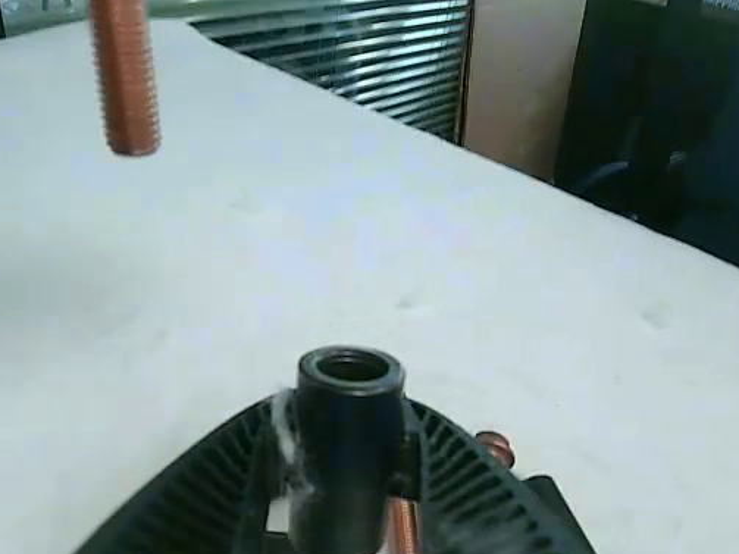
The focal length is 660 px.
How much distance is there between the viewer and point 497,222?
44.4 centimetres

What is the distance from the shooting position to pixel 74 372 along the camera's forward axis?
28.3 centimetres

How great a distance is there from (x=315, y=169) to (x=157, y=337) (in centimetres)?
20.0

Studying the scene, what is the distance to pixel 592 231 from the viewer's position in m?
0.453

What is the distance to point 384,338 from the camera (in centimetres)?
33.2

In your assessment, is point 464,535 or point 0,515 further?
point 0,515

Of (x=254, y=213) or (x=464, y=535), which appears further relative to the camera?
(x=254, y=213)

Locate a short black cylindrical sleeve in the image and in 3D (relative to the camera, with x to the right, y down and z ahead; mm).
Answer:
[351, 445], at (-3, 30, 116)

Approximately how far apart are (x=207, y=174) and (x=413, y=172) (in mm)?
146

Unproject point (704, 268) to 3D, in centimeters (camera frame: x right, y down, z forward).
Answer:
(21.8, -0.6, 43.5)

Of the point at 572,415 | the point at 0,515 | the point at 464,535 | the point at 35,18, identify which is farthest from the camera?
the point at 35,18

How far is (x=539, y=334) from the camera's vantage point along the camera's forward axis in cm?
35.4

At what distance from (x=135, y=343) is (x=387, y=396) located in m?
0.217

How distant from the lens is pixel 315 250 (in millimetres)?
386

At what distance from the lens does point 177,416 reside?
273mm

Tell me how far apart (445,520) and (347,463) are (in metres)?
0.028

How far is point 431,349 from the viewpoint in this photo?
1.087 feet

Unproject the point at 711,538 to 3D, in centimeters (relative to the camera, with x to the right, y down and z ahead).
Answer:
(13.7, 10.5, 26.3)
